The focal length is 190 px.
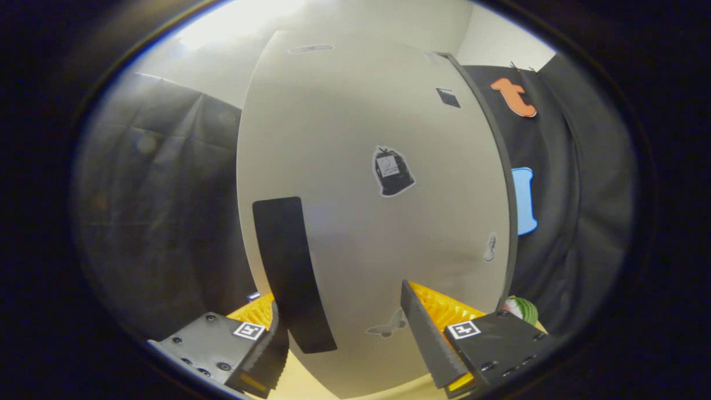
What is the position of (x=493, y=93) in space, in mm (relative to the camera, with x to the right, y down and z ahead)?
(649, -599, 579)

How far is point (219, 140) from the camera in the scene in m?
0.764

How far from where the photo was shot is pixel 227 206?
0.790 meters

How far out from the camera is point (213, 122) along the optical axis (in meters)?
0.715

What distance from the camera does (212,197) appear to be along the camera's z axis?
71.4 cm

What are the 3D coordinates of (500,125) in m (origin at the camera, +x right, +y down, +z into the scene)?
(0.632, -0.390, 0.592)

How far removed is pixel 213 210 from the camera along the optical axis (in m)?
0.713

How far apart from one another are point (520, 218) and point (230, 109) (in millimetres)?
1618

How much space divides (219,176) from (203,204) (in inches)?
7.37

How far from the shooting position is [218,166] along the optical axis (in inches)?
29.78

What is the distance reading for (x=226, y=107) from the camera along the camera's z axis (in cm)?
78.3

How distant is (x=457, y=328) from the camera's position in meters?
0.062

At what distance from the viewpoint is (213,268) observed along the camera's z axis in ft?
2.089

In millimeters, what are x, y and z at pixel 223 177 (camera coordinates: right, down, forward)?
(-668, -138, 786)

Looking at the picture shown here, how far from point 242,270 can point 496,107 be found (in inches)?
59.65
